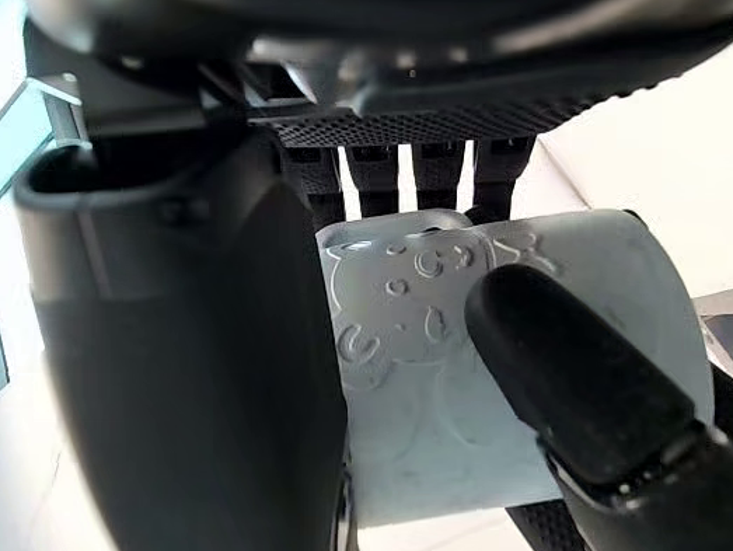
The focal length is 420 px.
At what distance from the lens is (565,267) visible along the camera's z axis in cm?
8.9

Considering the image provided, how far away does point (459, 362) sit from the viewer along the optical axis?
85mm

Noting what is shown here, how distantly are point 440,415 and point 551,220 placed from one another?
53mm

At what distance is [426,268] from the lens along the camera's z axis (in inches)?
3.68

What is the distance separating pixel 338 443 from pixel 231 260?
0.123ft

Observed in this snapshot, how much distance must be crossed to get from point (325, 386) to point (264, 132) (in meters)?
0.038

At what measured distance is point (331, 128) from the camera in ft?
0.261

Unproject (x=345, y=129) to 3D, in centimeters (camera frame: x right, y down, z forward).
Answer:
(-0.4, -2.8, 8.0)

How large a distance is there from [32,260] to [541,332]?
63 mm

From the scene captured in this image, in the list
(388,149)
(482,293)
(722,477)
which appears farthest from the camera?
(388,149)

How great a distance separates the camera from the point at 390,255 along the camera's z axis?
9.7 centimetres

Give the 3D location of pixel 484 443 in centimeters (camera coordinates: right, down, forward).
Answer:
(2.4, 3.4, 8.4)

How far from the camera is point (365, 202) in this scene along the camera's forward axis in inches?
5.98

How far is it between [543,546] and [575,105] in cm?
12.3

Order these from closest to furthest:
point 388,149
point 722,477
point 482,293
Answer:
point 722,477 < point 482,293 < point 388,149

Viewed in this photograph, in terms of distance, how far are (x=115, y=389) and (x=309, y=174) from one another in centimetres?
8.9

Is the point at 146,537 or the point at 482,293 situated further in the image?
the point at 482,293

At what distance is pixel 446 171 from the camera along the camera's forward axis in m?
0.129

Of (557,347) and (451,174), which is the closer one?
(557,347)

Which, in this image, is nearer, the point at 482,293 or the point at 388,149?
the point at 482,293

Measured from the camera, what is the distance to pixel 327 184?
0.138 meters

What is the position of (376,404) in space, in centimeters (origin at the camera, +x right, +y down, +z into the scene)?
(0.2, 2.6, 8.5)

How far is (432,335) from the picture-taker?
0.087 meters
